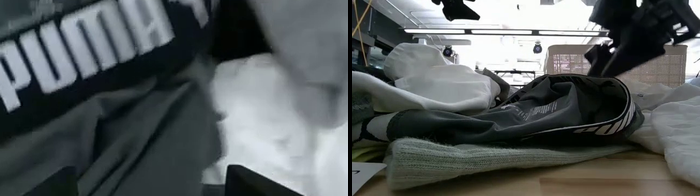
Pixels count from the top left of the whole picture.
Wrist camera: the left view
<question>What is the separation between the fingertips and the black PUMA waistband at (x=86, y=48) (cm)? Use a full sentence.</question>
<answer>The gap from the gripper tips to the black PUMA waistband at (x=86, y=48) is around 8 centimeters.</answer>
